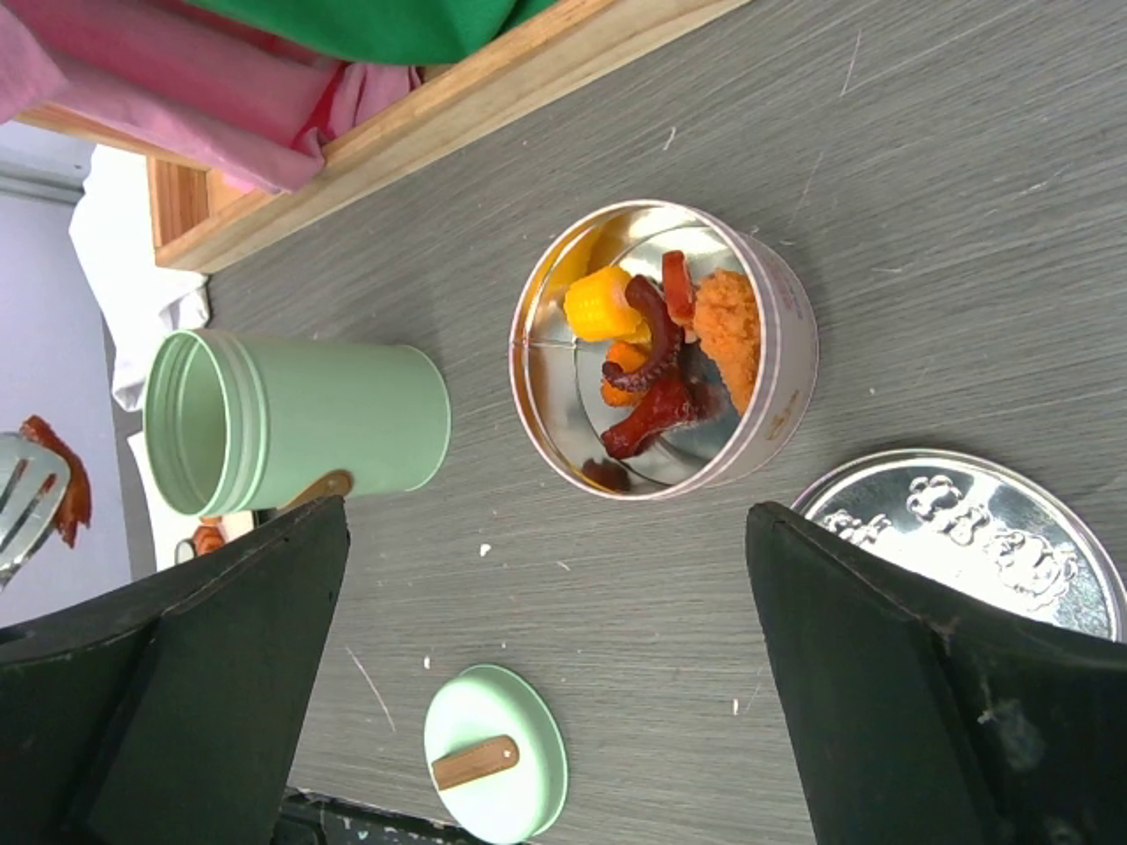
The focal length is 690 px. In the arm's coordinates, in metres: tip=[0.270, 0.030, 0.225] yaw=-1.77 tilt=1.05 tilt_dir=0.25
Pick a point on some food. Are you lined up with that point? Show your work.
Food: at (726, 321)
Where the gripper would land if it went straight down: (829, 474)
Offset right in the picture ≈ -0.030 m
Offset up in the picture ≈ 0.068 m
Picture right, in the arm's axes = (cos(yaw), sin(yaw)) = (cos(-1.77), sin(-1.77)) = (-0.198, -0.980)
Picture up, in the arm's axes = (-sin(yaw), cos(yaw)) = (0.980, -0.198)
Move = offset right × picture right + offset up × picture up = -0.030 × (-0.198, -0.980) + 0.068 × (0.980, -0.198) = (0.073, 0.016) m
Target = tip + move = (0.270, 0.030) + (0.073, 0.016) = (0.343, 0.046) m
Length of the move = √(0.073² + 0.016²) = 0.075 m
Lined up (within 0.02 m)? 0.075 ≥ 0.02, so no
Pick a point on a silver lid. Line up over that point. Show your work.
Silver lid: at (953, 518)
Where the gripper would land if it went straight down: (829, 474)
Offset right in the picture ≈ 0.050 m
Offset up in the picture ≈ -0.017 m
Picture right, in the arm's axes = (cos(yaw), sin(yaw)) = (cos(-1.77), sin(-1.77)) = (-0.198, -0.980)
Picture up, in the arm's axes = (-sin(yaw), cos(yaw)) = (0.980, -0.198)
Move = offset right × picture right + offset up × picture up = 0.050 × (-0.198, -0.980) + (-0.017) × (0.980, -0.198) = (-0.027, -0.046) m
Target = tip + move = (0.270, 0.030) + (-0.027, -0.046) = (0.243, -0.016) m
Length of the move = √((-0.027)² + (-0.046)²) = 0.053 m
Lined up to begin with (within 0.02 m)? 0.053 ≥ 0.02, so no
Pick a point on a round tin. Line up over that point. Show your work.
Round tin: at (553, 368)
Where the gripper would land if it went straight down: (829, 474)
Offset right in the picture ≈ -0.134 m
Offset up in the picture ≈ 0.056 m
Picture right, in the arm's axes = (cos(yaw), sin(yaw)) = (cos(-1.77), sin(-1.77)) = (-0.198, -0.980)
Picture up, in the arm's axes = (-sin(yaw), cos(yaw)) = (0.980, -0.198)
Move = offset right × picture right + offset up × picture up = -0.134 × (-0.198, -0.980) + 0.056 × (0.980, -0.198) = (0.081, 0.120) m
Target = tip + move = (0.270, 0.030) + (0.081, 0.120) = (0.351, 0.150) m
Length of the move = √(0.081² + 0.120²) = 0.145 m
Lined up to begin with (within 0.02 m)? 0.145 ≥ 0.02, so no
